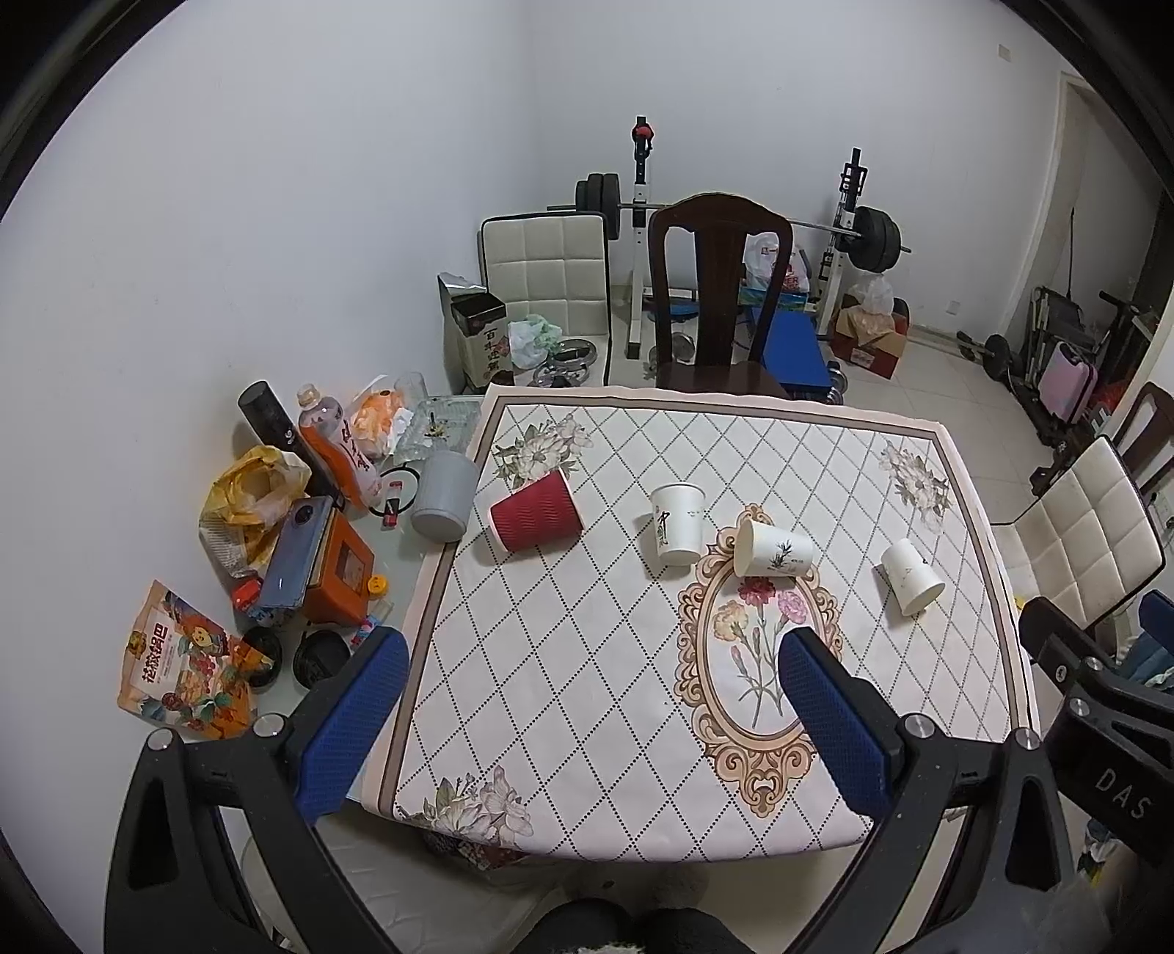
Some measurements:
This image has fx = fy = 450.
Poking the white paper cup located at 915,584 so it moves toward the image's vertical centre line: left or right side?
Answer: right
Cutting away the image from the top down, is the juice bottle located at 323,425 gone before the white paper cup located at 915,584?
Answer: yes
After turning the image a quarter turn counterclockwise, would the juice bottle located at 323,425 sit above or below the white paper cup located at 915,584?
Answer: below
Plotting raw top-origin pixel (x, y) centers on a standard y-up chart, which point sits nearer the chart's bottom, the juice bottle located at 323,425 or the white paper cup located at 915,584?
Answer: the juice bottle
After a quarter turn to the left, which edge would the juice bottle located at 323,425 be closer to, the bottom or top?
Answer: bottom
